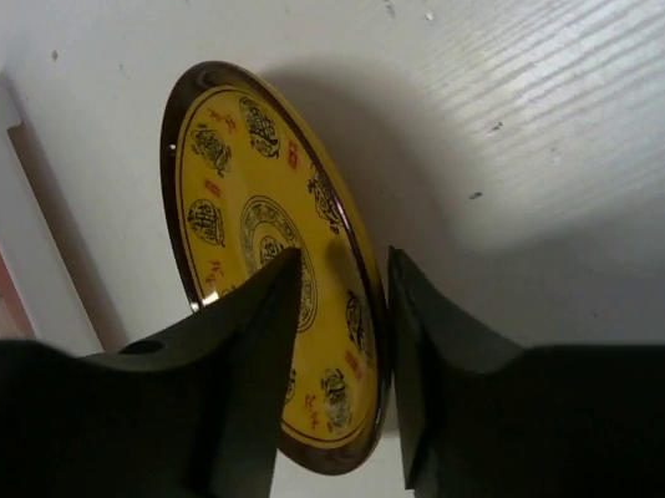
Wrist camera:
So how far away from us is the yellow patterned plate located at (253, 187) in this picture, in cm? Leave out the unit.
18.6
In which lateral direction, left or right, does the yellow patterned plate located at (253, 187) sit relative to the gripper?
left
